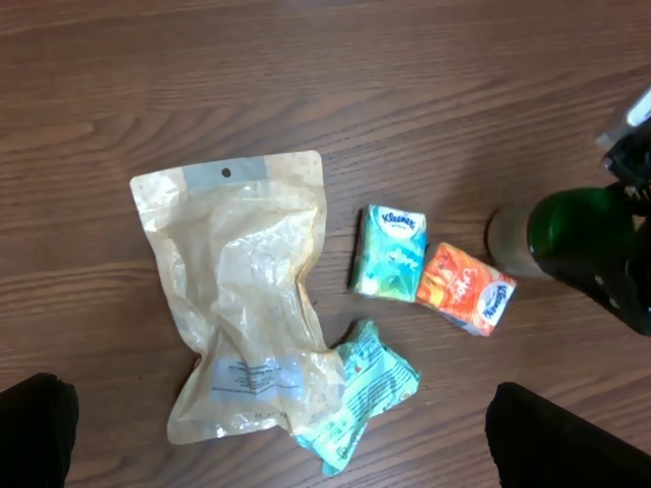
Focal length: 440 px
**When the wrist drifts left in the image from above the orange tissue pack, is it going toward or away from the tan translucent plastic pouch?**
toward

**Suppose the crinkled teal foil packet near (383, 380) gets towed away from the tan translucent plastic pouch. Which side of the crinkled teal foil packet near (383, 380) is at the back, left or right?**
left

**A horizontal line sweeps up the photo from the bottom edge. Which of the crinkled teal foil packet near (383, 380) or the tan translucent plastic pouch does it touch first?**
the crinkled teal foil packet

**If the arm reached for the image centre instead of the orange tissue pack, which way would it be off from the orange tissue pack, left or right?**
left

